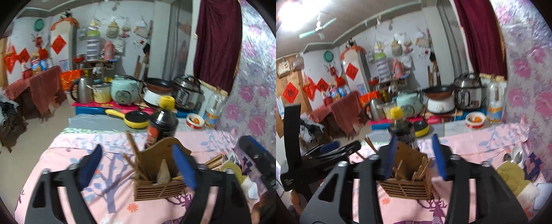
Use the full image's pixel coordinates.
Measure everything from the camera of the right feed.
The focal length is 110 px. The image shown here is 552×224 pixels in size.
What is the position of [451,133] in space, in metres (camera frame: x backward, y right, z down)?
(-0.544, 0.199, 0.123)

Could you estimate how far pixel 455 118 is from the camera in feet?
2.490

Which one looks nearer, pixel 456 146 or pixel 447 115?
pixel 456 146

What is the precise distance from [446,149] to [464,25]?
1.034 meters

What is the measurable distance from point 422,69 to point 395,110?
2120 millimetres

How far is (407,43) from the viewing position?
77.40 inches

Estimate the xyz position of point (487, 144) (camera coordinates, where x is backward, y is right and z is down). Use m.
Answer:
(-0.374, 0.328, 0.154)

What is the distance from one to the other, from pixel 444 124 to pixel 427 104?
291 mm

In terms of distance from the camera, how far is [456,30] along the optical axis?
1.562 meters

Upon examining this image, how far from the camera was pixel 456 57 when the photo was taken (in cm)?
179.6

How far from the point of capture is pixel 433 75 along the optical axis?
2.150m

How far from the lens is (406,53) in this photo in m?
2.066

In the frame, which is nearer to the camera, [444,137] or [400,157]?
[400,157]

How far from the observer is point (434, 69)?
2.069m

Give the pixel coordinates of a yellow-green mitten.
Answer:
(512,177)

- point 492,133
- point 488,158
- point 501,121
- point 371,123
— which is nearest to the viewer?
point 488,158

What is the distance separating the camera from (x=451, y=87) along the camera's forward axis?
792 mm

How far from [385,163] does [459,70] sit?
7.008ft
